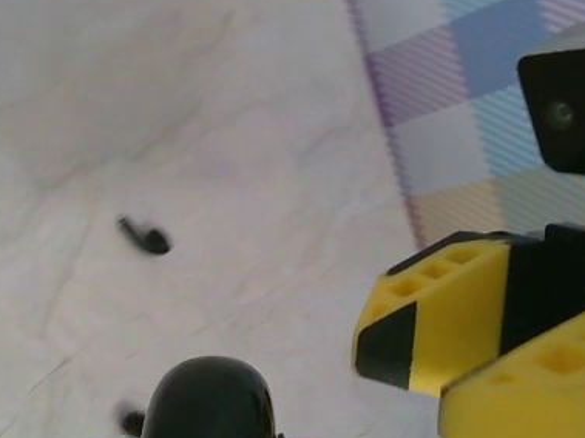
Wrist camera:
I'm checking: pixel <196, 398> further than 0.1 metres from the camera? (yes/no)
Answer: no
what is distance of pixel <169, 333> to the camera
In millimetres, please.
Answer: about 323 millimetres
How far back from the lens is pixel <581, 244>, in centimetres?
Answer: about 20.6 centimetres
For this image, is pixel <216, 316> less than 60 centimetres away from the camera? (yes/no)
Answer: yes
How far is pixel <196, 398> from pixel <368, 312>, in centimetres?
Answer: about 11.6 centimetres
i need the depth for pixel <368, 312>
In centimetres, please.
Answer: about 19.3 centimetres
